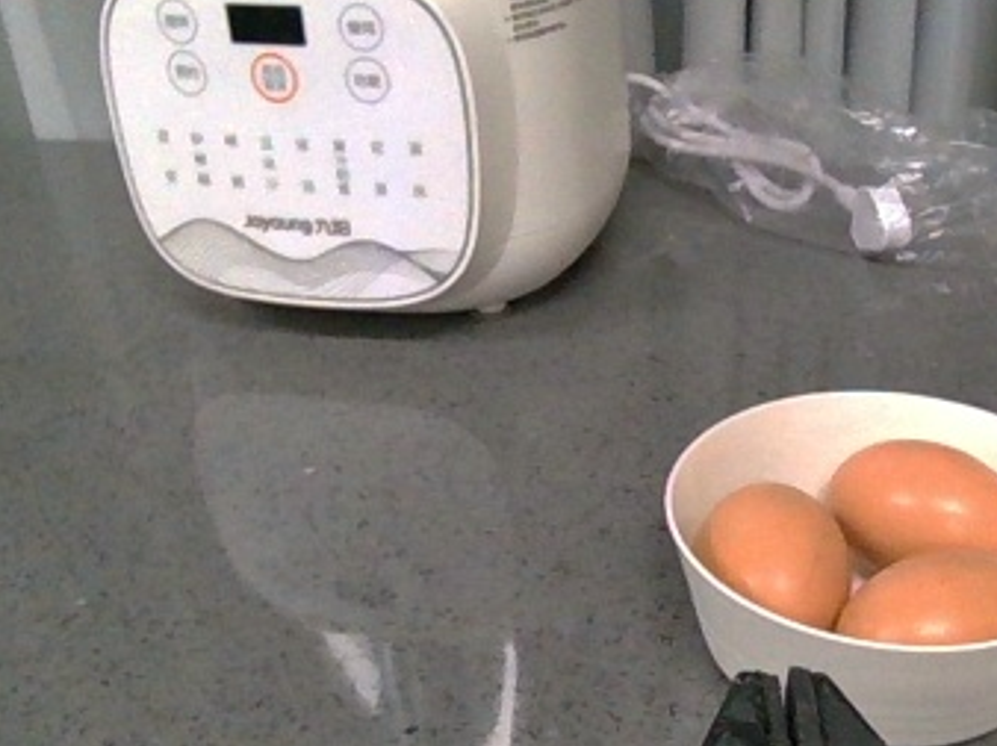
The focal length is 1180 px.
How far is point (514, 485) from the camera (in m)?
0.405
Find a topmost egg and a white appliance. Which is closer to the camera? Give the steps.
Topmost egg: at (907, 493), depth ≈ 33.0 cm
White appliance: at (364, 22), depth ≈ 41.9 cm
Comparison: 33.0 < 41.9
Closer to the camera: topmost egg
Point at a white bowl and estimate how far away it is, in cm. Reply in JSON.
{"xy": [945, 694], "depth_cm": 27.4}
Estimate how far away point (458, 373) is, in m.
0.475
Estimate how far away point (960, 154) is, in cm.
55.8
